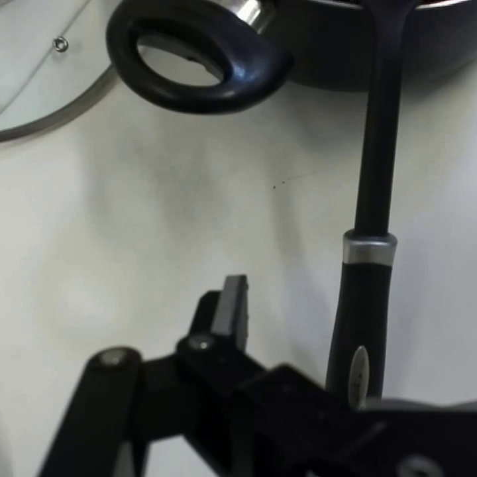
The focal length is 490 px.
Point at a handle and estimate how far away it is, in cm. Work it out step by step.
Location: (193, 27)
Endpoints: (110, 56), (291, 56)
Apparent size = 291 − 110 = 181 px
Physical size ≈ 7.9 cm
Distance from the camera = focal length × physical size ÷ apparent size = 490 × 7.9 ÷ 181 = 21.4 cm
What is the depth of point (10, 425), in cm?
28.5
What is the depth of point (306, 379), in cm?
9.5
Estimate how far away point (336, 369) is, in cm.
24.0
